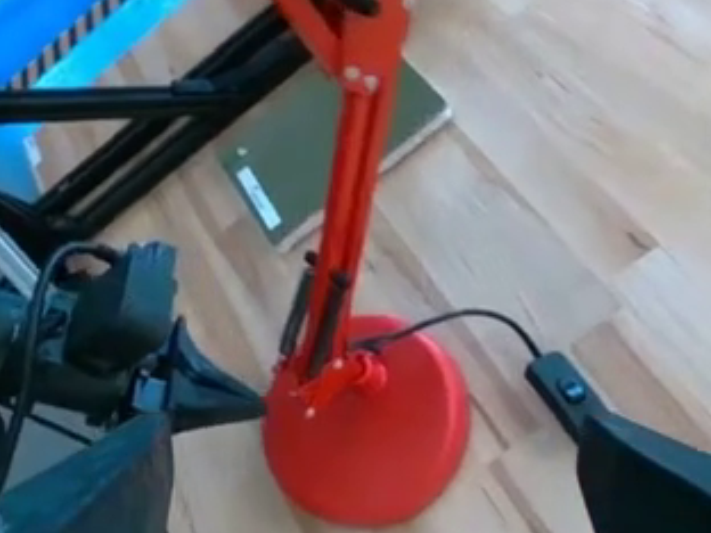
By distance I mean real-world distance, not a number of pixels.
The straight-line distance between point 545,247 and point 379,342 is 5.2 inches.
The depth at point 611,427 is 3.9 inches.
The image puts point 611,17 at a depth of 22.9 inches.
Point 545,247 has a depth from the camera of 20.6 inches.
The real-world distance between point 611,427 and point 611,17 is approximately 21.6 inches.
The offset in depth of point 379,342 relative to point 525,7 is -3.9 inches.
